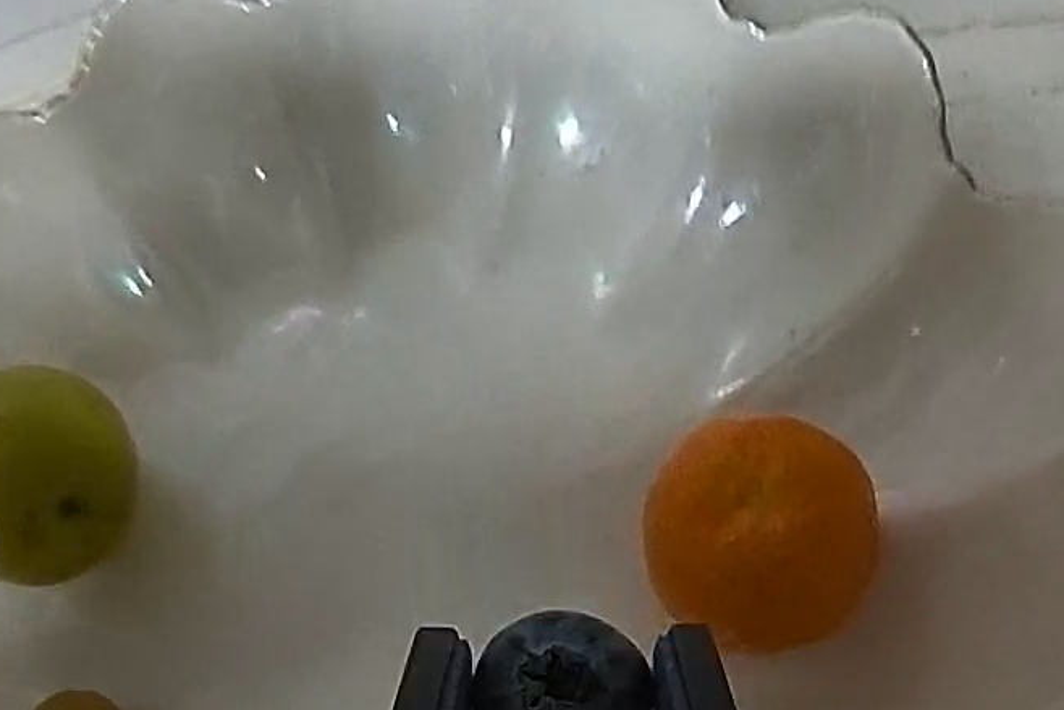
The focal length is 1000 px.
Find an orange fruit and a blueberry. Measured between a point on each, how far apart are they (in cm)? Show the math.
Orange fruit: at (760, 529), depth ≈ 16.9 cm
Blueberry: at (560, 696), depth ≈ 11.1 cm
Difference across the image ≈ 3.6 cm
Depth difference = 16.9 - 11.1 = 5.8 cm
Distance = sqrt(difference across the image^2 + depth difference^2) = sqrt(3.6^2 + 5.8^2) = 6.8 cm
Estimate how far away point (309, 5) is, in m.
0.223
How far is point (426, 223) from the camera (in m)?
0.242
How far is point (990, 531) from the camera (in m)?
0.166
